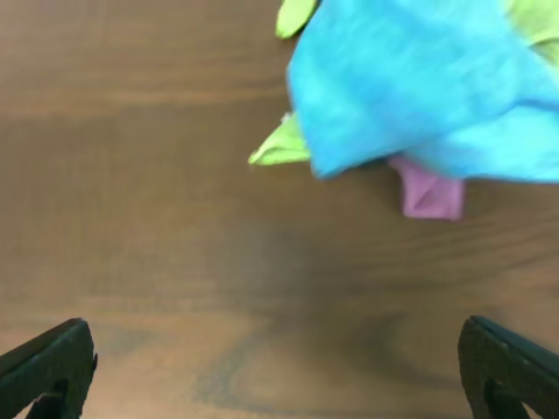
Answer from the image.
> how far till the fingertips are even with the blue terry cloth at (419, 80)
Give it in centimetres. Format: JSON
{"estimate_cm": 17.4}
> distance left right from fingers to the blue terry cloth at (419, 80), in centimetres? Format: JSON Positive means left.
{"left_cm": -9.2}
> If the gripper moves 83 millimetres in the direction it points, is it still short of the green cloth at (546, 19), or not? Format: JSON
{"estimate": true}
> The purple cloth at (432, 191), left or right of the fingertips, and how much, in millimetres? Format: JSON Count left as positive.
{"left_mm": -110}
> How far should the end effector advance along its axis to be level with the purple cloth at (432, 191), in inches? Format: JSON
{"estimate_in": 6.7}
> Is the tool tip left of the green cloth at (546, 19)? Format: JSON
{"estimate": true}
